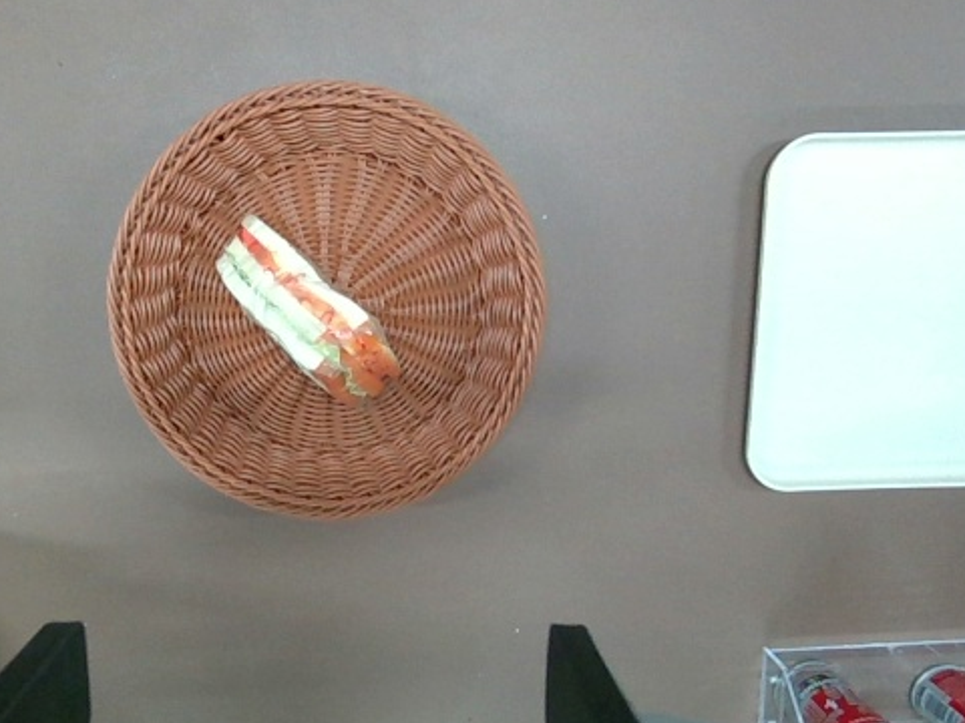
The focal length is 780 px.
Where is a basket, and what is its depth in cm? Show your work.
Location: (387, 195)
Edge pixels: (109, 300), (543, 300)
Span in pixels = 543 − 109 = 434 px
Actual span ≈ 29.0 cm
Distance from the camera = focal length × actual span / span in pixels = 780 × 29.0 / 434 = 52.1 cm
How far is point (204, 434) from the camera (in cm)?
55.7
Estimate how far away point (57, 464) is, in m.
0.601
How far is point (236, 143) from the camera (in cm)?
51.6
